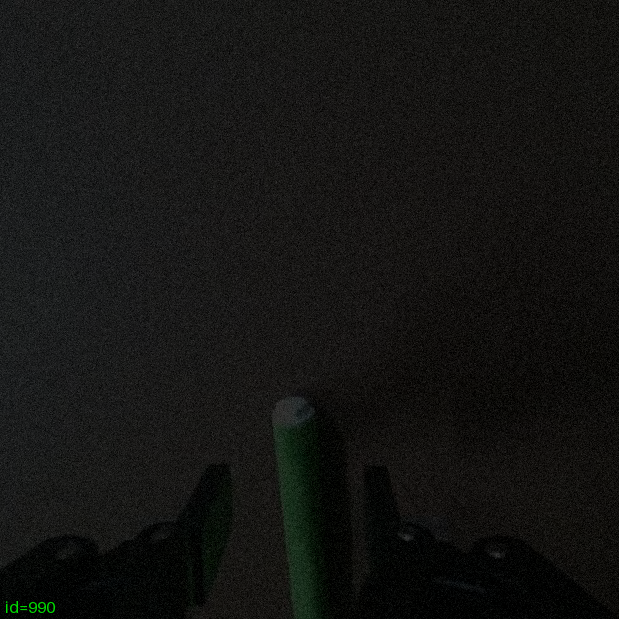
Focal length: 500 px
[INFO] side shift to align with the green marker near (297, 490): 0.002 meters left
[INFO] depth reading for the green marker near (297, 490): 0.175 meters
